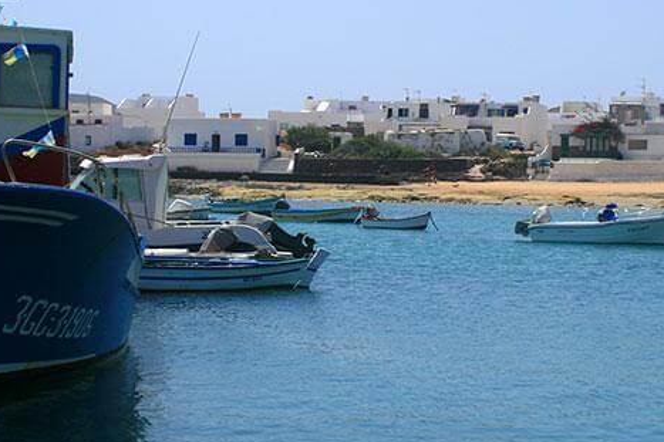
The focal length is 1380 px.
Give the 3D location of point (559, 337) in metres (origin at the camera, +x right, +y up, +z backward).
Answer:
(4.12, -2.11, -24.79)

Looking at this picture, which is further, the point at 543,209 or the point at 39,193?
the point at 543,209

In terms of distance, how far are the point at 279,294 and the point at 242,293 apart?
90cm

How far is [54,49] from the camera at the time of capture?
59.5 ft

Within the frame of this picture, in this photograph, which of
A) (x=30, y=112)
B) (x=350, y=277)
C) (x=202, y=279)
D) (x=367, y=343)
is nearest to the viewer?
(x=30, y=112)

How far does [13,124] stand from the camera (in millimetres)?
17758

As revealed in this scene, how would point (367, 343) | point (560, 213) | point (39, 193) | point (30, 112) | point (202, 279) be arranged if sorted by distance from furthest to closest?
point (560, 213), point (202, 279), point (367, 343), point (30, 112), point (39, 193)

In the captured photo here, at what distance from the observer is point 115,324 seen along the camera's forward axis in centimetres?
1907

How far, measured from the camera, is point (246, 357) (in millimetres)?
21436

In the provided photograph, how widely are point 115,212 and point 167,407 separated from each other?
251 cm

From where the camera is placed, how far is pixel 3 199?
1453 cm

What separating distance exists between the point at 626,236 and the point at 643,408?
34766 mm

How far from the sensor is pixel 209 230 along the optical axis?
108ft

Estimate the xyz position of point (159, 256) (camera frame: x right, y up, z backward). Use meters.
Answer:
(-3.74, -0.77, -30.16)

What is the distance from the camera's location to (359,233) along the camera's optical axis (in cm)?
5681

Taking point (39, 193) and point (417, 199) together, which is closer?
point (39, 193)

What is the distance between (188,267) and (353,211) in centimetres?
3383

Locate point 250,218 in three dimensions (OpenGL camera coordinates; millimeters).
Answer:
(-2050, 74, -35029)

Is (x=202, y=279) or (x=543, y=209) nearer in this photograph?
(x=202, y=279)

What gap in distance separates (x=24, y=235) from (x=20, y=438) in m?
2.16

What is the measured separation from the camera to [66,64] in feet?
60.0

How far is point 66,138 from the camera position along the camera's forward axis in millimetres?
18489

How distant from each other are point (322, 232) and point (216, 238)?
84.2 ft
